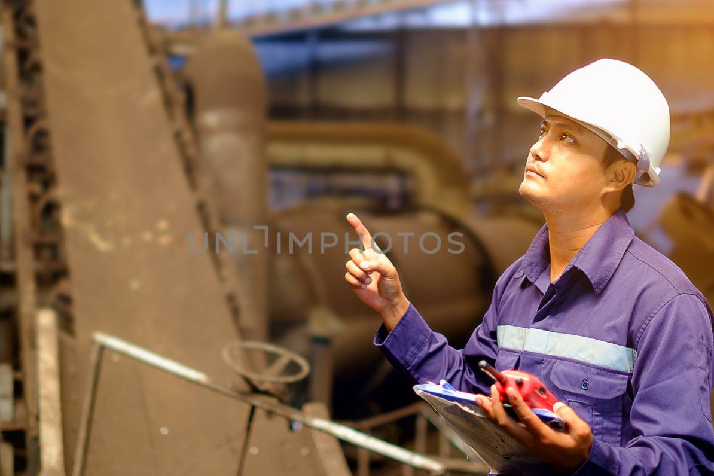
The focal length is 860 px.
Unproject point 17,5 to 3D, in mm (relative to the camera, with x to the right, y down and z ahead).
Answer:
(-2257, -1543, 5650)

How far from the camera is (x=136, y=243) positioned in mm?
4499

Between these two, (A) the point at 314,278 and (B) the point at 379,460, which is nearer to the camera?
(A) the point at 314,278

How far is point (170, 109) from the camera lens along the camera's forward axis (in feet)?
17.6

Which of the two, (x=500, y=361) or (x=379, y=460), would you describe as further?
(x=379, y=460)

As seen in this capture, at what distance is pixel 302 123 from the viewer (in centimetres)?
1387

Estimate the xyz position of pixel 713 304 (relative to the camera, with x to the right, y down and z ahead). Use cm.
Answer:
(362, 68, 891)

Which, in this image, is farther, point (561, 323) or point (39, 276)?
point (39, 276)

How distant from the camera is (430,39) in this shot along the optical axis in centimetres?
1678

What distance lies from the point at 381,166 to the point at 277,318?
265 inches

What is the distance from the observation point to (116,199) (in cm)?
465

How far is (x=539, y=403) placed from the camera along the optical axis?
4.39ft

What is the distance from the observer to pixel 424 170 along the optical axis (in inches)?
523

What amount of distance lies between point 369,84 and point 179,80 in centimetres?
1079

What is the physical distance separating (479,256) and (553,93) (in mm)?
7933

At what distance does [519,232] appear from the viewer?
1078 centimetres

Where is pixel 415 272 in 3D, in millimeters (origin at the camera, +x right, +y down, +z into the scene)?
(562, 329, 8268)

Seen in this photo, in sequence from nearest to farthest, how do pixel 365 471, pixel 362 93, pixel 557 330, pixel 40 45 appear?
pixel 557 330, pixel 40 45, pixel 365 471, pixel 362 93

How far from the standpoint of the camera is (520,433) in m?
1.32

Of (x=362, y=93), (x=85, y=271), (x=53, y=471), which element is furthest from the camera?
(x=362, y=93)

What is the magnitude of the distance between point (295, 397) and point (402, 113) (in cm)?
1155

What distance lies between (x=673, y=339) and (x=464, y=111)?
1569cm

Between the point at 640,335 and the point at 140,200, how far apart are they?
361 centimetres
